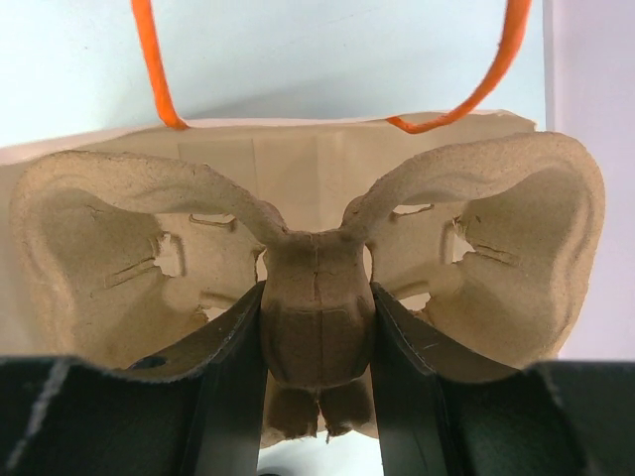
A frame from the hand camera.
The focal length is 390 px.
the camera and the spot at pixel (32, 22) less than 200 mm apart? nope
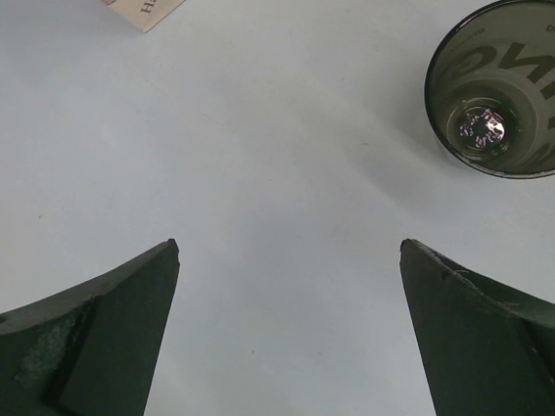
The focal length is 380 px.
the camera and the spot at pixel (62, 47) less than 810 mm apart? yep
